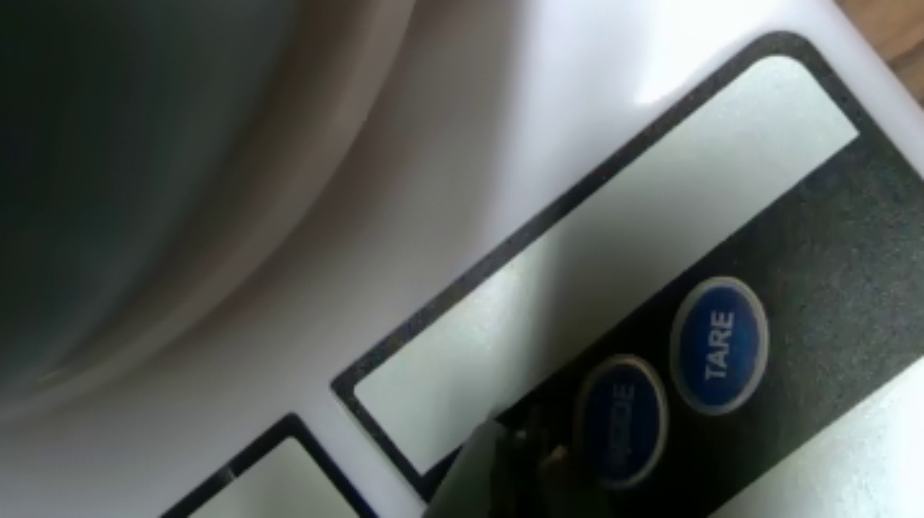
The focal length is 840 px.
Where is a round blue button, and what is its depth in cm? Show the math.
Location: (722, 334)
Opposite edges: (718, 278), (718, 414)
Apparent span = 414 - 278 = 136 px
Actual span ≈ 1.6 cm
Depth = focal length * actual span / apparent span = 840 * 1.6 / 136 = 9.9 cm
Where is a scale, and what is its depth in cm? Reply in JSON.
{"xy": [648, 137], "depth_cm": 9.6}
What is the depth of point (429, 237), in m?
0.098
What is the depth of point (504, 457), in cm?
8.5
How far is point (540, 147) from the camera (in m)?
0.097
